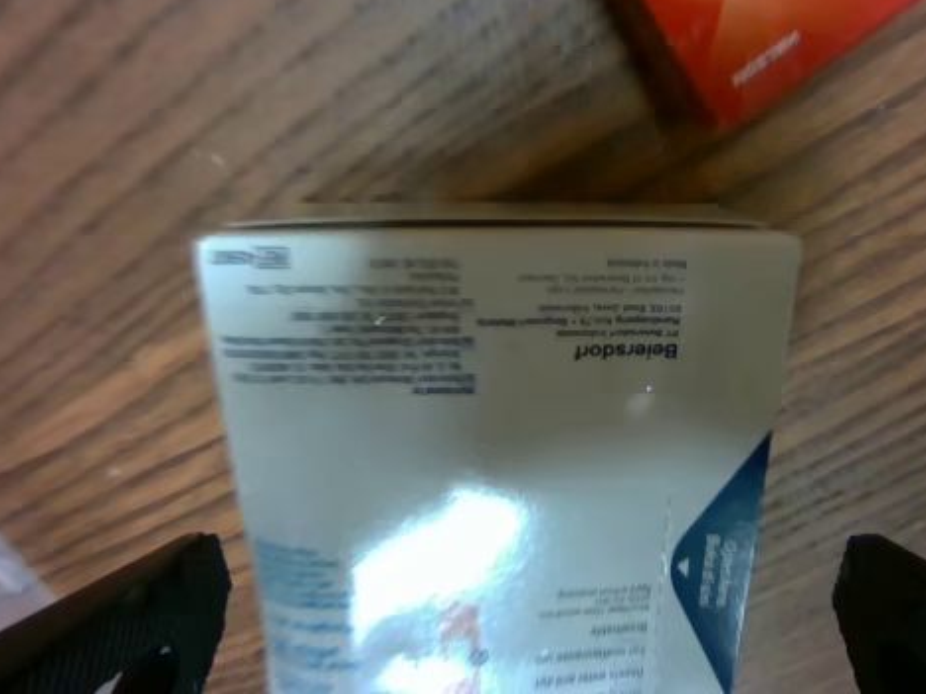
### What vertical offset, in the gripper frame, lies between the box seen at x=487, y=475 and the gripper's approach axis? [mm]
Target offset 14 millimetres up.

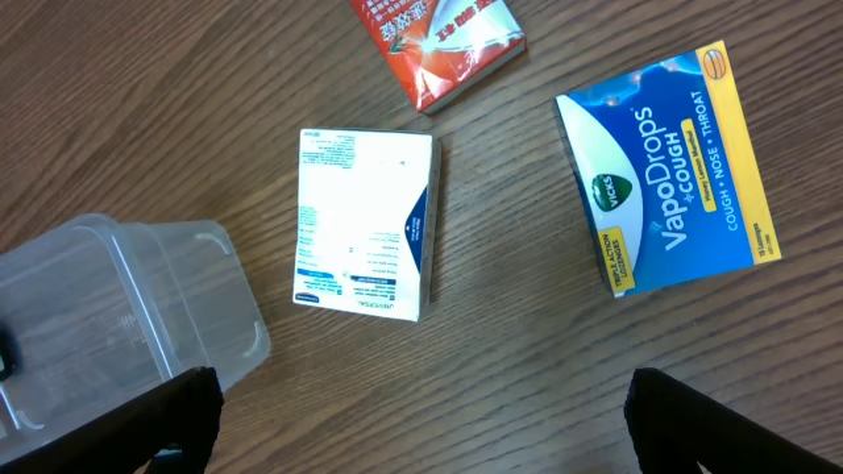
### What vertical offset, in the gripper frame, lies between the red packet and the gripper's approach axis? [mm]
Target offset 71 millimetres up.

